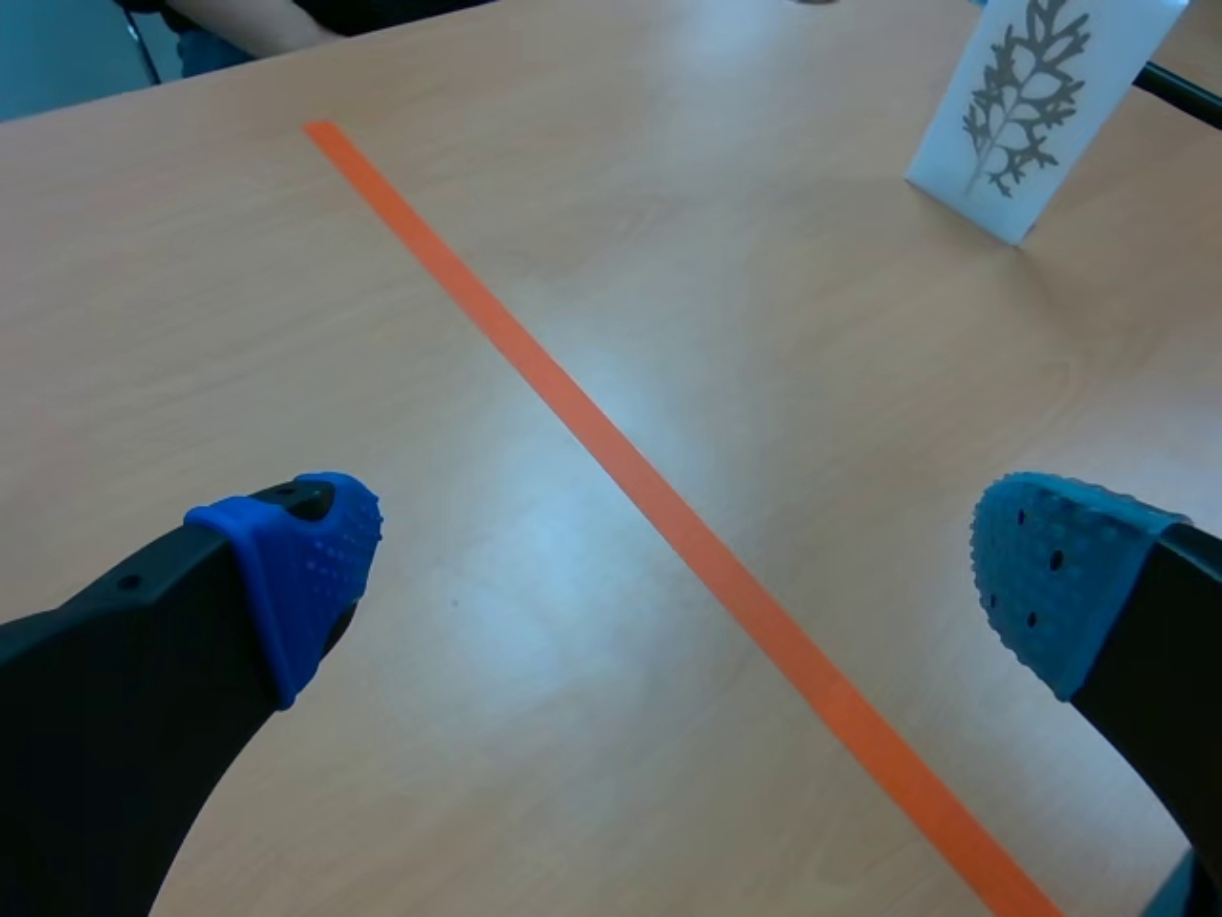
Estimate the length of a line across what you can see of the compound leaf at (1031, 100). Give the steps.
Actual span ≈ 5.5 cm
Opposite edges: (982, 84), (1073, 114)
Span in pixels = √((1073 - 982)² + (114 - 84)²) = 96 px
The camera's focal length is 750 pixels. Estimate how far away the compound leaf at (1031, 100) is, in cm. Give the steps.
Depth = focal length × actual span / span in pixels = 750 × 5.5 / 96 = 43.0 cm
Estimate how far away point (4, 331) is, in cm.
37.7
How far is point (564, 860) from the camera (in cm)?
26.1
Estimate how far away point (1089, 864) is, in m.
0.273
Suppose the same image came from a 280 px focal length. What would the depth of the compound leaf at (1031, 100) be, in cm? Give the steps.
Depth = focal length × actual span / span in pixels = 280 × 5.5 / 96 = 16.0 cm
